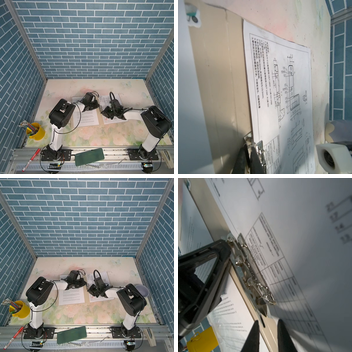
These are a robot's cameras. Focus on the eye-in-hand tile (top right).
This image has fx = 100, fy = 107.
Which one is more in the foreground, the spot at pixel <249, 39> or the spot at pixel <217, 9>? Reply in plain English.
The spot at pixel <217, 9> is nearer the lens.
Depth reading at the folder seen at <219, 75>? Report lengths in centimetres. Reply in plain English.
It's 7.4 cm away.
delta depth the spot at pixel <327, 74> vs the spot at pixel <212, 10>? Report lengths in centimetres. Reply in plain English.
Looks like 41.7 cm.
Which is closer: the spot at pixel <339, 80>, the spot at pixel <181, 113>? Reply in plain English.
The spot at pixel <181, 113>, by the look of it.
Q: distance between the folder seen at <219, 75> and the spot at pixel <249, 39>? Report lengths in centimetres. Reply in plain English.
Around 5.1 cm.
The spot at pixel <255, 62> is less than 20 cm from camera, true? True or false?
True
